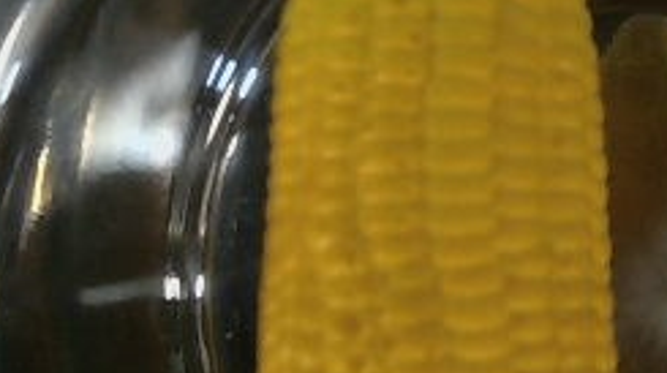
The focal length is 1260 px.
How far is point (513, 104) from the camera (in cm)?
14.3
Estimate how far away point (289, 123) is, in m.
0.152
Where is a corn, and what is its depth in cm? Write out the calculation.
Pixel: (436, 338)
Edges: (268, 253), (608, 253)
Size in the image = 608 - 268 = 340 px
Real size: about 4.0 cm
Distance from the camera = focal length * real size / size in the image = 1260 * 4.0 / 340 = 14.8 cm
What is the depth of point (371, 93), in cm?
14.7
